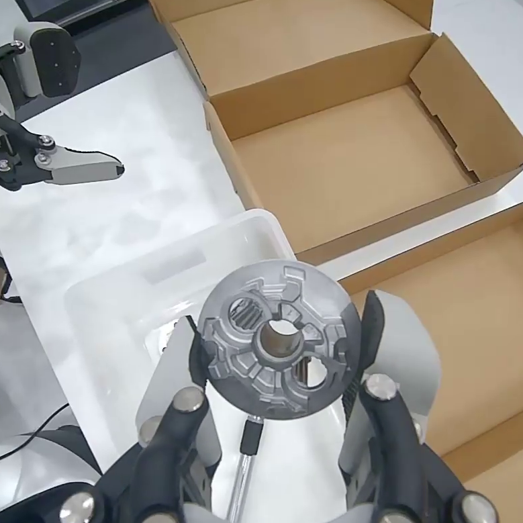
width across the round grey metal disc (mm)	53
the round grey metal disc depth (mm)	111
